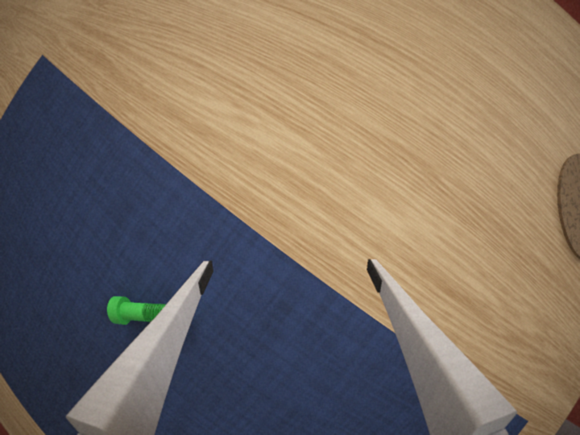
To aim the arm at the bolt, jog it 0.099 m to the left and 0.043 m down.
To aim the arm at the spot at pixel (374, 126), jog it 0.055 m to the right and 0.061 m up.
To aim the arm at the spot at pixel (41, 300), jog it 0.213 m to the left and 0.062 m down.
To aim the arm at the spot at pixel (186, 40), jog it 0.084 m to the left and 0.135 m up.
